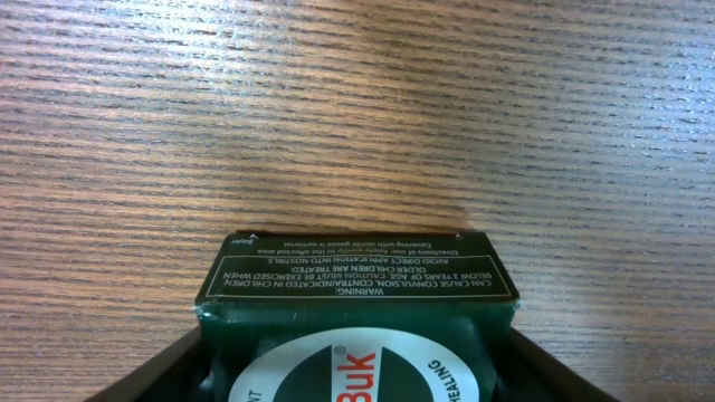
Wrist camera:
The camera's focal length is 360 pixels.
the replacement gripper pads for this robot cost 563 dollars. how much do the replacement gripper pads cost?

563 dollars

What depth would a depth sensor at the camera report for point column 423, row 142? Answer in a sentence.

It's about 0.084 m away.

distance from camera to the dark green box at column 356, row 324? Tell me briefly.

Roughly 0.069 m.

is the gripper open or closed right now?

it's open, with its dark fingers spread apart on either side of the box.

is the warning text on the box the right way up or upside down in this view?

the warning text is upside down.

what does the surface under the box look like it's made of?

wood, or a wood-grain finish

